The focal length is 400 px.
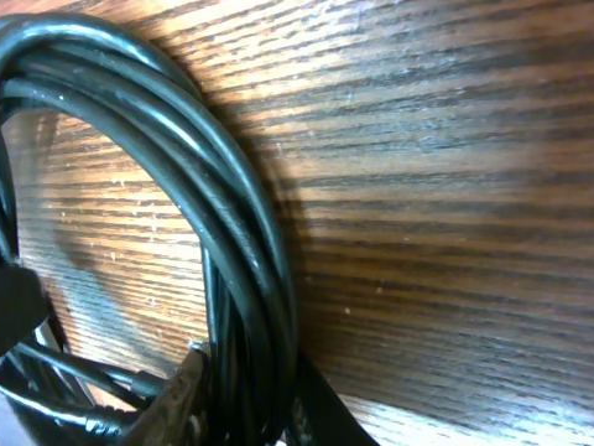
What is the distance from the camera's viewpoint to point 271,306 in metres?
0.079

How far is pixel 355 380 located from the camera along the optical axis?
0.296 feet

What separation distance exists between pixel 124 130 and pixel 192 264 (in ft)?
0.122

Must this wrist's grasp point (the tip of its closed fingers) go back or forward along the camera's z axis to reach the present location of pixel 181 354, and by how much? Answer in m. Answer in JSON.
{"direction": "forward", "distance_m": 0.023}

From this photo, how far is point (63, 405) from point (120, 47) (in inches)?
4.16

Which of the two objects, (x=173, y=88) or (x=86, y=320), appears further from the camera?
(x=86, y=320)

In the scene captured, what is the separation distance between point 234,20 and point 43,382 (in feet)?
0.421

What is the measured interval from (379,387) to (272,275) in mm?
35

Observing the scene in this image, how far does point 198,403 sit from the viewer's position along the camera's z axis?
0.067m

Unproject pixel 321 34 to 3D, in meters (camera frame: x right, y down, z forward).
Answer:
(0.004, -0.030, 0.064)

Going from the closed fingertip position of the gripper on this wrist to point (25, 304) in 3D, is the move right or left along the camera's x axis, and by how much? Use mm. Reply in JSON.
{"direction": "left", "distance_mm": 62}

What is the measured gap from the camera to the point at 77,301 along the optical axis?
0.134 m

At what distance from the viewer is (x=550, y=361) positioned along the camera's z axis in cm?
7.0

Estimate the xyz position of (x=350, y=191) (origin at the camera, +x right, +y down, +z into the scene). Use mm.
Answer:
(9, -6, 73)

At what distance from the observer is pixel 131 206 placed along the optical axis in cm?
10.0

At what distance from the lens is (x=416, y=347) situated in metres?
0.080

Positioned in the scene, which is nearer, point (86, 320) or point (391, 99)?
point (391, 99)

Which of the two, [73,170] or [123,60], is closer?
[123,60]

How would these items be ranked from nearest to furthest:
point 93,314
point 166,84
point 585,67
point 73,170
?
point 585,67 → point 166,84 → point 73,170 → point 93,314

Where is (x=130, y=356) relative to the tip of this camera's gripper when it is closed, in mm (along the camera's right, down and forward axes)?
(-47, 11, 37)

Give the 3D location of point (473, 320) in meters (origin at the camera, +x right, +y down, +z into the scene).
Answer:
(0.030, 0.017, 0.072)

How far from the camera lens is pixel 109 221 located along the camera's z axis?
107 millimetres

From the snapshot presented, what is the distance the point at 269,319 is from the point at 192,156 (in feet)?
0.116

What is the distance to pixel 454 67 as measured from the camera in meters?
0.058

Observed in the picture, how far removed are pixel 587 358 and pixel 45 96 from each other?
112 millimetres

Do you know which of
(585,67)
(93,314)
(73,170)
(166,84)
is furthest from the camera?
(93,314)

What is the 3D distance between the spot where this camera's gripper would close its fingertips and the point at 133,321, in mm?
51
